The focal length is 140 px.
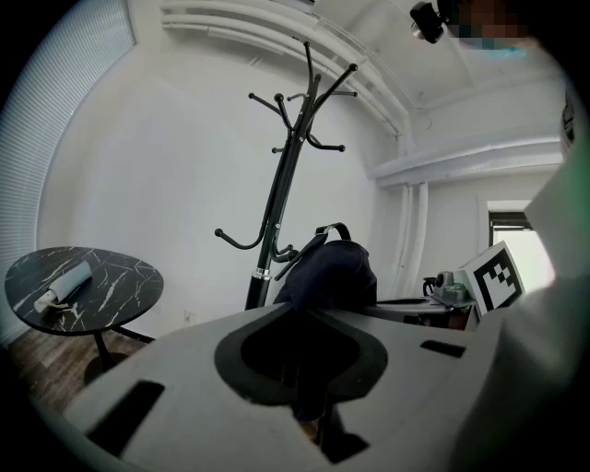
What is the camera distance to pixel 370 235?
1.462 meters

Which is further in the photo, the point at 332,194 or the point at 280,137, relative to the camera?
the point at 332,194

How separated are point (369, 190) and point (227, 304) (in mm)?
1749

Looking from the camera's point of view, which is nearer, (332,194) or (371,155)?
(332,194)

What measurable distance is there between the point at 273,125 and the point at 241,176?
51.3 cm

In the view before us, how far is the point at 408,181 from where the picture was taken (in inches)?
46.74

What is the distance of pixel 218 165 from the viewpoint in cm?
79.9

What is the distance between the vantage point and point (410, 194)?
3.990 ft

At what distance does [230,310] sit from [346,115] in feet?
7.284

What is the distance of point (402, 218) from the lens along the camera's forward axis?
4.077ft

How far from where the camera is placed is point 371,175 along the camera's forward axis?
55.72 inches

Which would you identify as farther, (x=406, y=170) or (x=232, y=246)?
(x=406, y=170)

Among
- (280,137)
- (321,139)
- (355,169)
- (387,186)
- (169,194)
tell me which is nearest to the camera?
(169,194)

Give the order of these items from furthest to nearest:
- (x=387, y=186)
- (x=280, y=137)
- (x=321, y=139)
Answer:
(x=387, y=186) → (x=321, y=139) → (x=280, y=137)

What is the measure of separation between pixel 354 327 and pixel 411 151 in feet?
5.734

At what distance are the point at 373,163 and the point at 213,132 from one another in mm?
1695

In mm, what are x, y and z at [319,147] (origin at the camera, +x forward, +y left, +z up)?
(357, -69, 248)

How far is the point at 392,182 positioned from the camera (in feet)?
4.508

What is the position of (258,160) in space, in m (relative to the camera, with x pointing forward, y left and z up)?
(0.913, 0.263, 0.531)

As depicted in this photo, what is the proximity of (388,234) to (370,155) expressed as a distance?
0.990m

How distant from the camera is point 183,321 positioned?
0.726 m

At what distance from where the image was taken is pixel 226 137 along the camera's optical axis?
0.802 meters

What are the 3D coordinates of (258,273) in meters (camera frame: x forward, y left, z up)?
(0.323, 0.088, -0.093)
